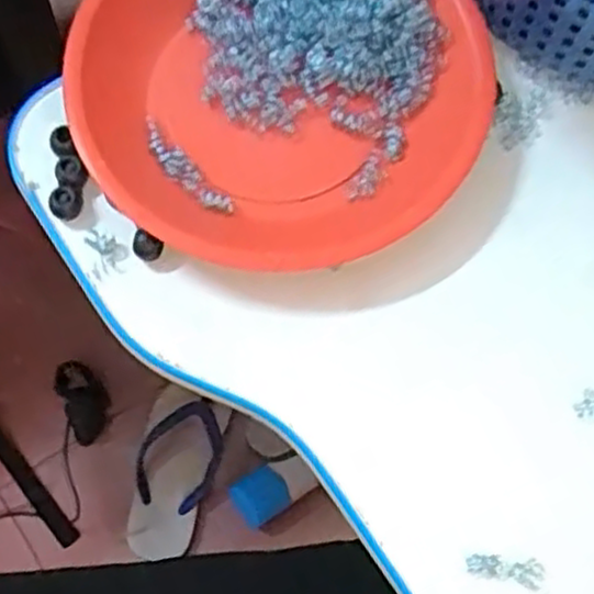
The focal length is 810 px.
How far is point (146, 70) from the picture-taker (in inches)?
16.28

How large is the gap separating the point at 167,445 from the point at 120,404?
8.9 cm

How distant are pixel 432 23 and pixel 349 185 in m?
0.087

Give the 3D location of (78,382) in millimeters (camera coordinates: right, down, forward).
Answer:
(-269, 105, 981)

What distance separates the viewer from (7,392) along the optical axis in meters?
0.995

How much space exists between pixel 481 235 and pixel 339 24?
4.81 inches

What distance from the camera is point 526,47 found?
1.379 feet

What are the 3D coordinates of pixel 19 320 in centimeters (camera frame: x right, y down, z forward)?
(-34.5, 2.9, 99.2)

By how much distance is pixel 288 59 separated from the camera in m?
0.415

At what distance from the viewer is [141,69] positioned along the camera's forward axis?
413mm

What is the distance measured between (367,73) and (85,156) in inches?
5.62

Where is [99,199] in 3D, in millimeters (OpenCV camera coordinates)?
(-95, -46, 392)

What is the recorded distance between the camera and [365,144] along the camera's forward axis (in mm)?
409

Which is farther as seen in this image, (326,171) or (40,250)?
(40,250)

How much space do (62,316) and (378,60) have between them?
0.669 m

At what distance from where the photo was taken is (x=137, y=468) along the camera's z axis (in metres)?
0.955

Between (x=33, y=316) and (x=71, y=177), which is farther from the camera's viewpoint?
(x=33, y=316)

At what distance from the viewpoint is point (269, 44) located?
41.7 cm

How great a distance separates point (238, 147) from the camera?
40.9 centimetres

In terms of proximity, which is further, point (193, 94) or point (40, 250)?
point (40, 250)

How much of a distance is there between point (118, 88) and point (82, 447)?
2.167ft
